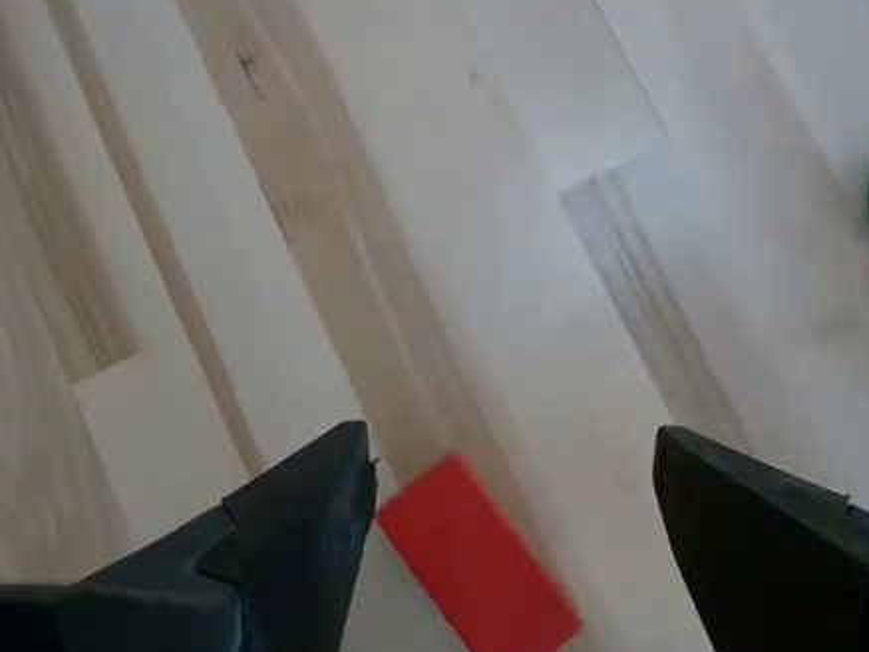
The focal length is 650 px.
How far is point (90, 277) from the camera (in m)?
0.219
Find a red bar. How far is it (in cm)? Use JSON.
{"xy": [476, 567], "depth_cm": 17.8}
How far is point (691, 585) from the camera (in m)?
0.092
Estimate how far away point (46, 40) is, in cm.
22.7
